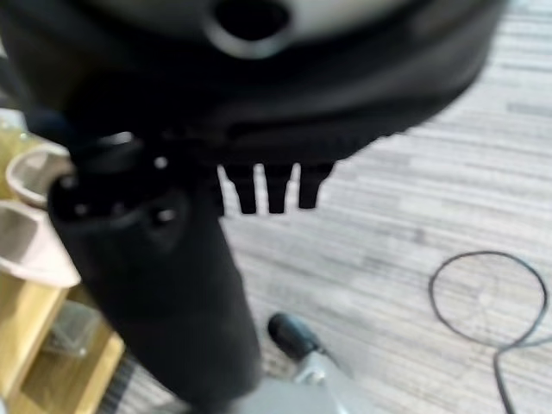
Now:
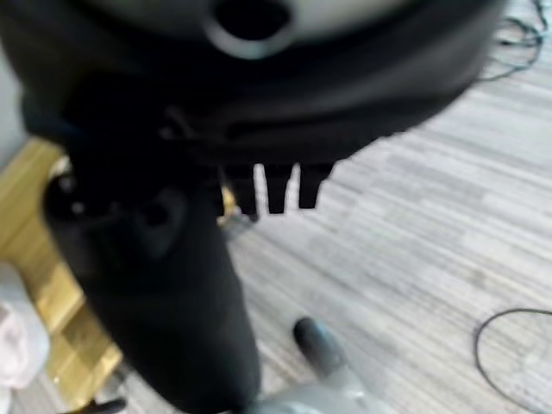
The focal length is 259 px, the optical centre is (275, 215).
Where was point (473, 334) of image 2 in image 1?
[428, 288]
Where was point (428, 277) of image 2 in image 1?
[378, 246]
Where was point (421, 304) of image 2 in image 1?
[377, 273]
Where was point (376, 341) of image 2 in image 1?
[345, 318]
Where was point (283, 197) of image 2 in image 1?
on the gripper
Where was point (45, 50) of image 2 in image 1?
on the gripper
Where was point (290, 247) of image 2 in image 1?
[248, 250]
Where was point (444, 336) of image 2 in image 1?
[403, 297]
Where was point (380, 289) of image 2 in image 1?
[339, 268]
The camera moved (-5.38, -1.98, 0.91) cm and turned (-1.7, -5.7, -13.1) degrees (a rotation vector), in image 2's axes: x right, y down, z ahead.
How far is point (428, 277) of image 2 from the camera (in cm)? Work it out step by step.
Same point in image 1: (378, 246)
Lens distortion: small
Corrected for the turn = (378, 246) rotated by (1.7, 5.7, 13.1) degrees = (399, 266)
Shift in x = 399 - 428 = -29 px
Pixels from centre = 399 - 275 = 124 px
Depth = (focal length × move right - pixels from centre × move ahead) / shift = (259 × (-5.38) - 124 × 0.91) / (-29) = (-1393.42 - 112.84) / (-29) = -1506.26 / (-29) = 51.9 cm
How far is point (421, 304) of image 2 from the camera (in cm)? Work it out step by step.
Same point in image 1: (377, 273)
Lens distortion: small
Corrected for the turn = (377, 273) rotated by (1.7, 5.7, 13.1) degrees = (391, 293)
Shift in x = 391 - 421 = -30 px
Pixels from centre = 391 - 275 = 116 px
Depth = (focal length × move right - pixels from centre × move ahead) / shift = (259 × (-5.38) - 116 × 0.91) / (-30) = (-1393.42 - 105.56) / (-30) = -1498.98 / (-30) = 50.0 cm
